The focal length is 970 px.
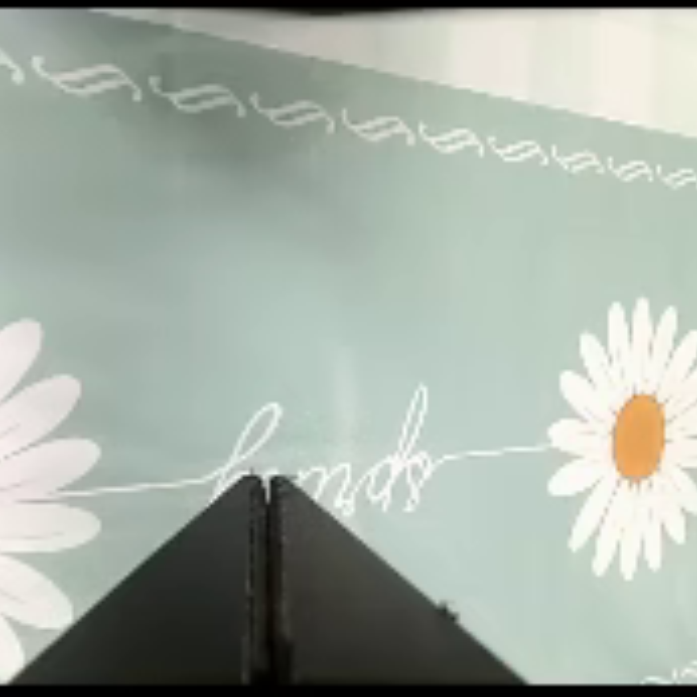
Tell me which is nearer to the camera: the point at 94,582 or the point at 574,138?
the point at 94,582

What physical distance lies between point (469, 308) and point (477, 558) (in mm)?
93

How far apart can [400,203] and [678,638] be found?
0.252m

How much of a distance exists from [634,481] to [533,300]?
10.2cm

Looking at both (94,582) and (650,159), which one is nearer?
(94,582)

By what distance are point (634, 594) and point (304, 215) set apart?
0.235 meters

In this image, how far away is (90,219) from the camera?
0.262m

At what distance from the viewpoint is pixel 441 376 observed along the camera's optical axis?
34.9 centimetres

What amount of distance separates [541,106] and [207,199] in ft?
0.516

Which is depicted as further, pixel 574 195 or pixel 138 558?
pixel 574 195

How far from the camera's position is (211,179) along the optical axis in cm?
28.7

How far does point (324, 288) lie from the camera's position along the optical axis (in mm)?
315

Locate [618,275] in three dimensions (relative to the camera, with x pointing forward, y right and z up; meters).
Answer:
(0.413, 0.112, 0.030)

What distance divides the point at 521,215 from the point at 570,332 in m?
0.053

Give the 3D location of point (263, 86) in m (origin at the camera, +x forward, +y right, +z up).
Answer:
(0.298, -0.026, 0.081)

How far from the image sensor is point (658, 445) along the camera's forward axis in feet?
1.427

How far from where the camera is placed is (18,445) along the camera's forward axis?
25.0 centimetres

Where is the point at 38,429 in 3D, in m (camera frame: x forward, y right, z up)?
(0.254, -0.083, -0.022)

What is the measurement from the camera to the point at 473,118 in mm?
357

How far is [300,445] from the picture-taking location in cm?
30.9

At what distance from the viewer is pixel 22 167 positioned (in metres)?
0.249
